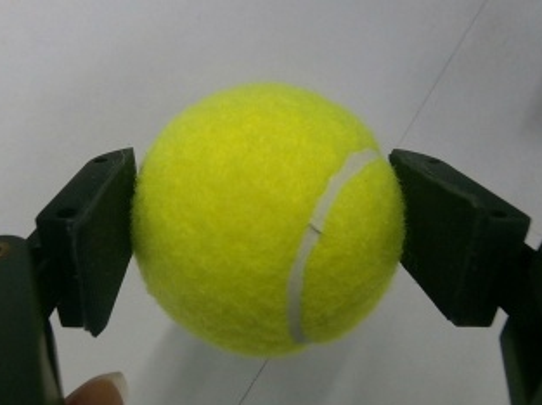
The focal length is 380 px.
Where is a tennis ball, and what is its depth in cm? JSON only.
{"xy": [269, 203], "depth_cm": 7.7}
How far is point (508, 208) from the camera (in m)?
0.076
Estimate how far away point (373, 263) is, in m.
0.083
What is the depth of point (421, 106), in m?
0.212
